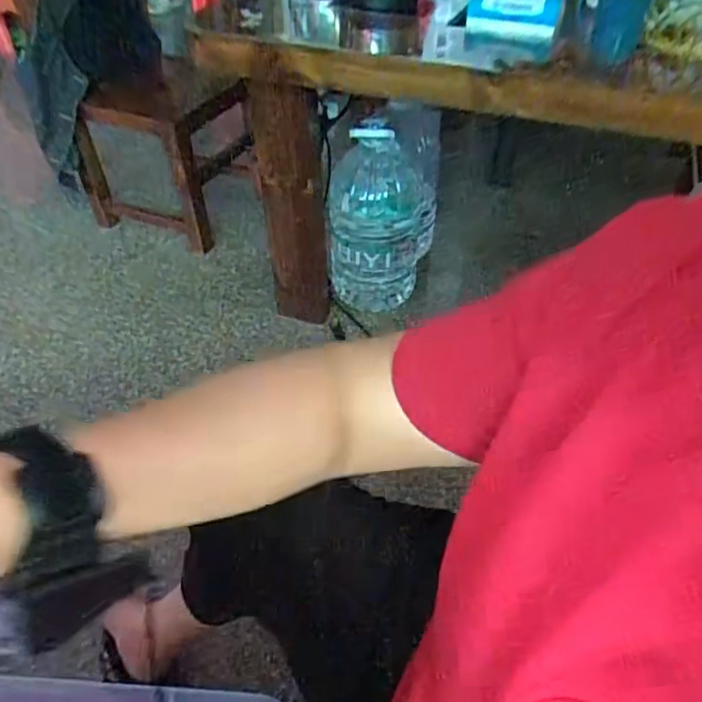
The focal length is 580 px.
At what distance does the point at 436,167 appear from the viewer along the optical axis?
157.8 cm

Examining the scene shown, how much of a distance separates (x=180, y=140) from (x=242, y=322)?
1.724 ft

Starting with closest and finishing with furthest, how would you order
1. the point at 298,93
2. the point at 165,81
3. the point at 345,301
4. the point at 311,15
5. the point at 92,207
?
1. the point at 298,93
2. the point at 311,15
3. the point at 345,301
4. the point at 165,81
5. the point at 92,207

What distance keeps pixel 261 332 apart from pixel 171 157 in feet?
1.892

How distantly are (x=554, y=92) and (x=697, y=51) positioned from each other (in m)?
0.272

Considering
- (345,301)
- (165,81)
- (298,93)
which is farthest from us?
(165,81)

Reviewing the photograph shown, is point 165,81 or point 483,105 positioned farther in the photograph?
point 165,81

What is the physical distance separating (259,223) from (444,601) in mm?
1893

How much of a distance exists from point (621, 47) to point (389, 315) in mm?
829

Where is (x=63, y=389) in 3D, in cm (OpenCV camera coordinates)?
(-68.9, 9.3, 140.2)

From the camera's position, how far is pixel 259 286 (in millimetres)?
1715

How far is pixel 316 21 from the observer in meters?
1.282

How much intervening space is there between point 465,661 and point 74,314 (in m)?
1.629

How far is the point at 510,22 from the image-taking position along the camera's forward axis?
1043 millimetres

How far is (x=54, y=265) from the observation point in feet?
6.011

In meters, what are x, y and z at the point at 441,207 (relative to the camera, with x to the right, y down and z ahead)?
(0.264, -0.413, 1.698)

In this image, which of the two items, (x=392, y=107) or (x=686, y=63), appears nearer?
(x=686, y=63)

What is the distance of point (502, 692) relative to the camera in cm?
22.3

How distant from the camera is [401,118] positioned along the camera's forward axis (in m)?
1.321

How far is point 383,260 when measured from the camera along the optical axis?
4.701 feet

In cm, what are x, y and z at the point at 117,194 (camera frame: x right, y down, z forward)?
(-71.6, -47.9, 183.5)

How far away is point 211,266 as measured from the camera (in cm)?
171.7

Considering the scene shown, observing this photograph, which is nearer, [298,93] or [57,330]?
[298,93]
